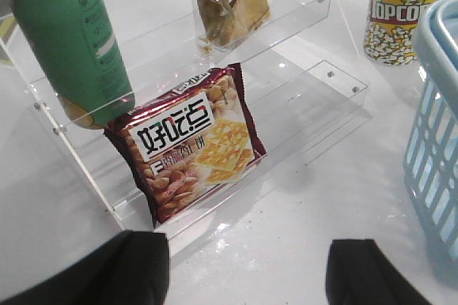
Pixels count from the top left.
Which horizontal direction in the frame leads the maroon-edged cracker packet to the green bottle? Left.
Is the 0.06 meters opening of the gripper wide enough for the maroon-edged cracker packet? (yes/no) No.
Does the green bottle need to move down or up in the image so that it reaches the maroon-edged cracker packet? Down.
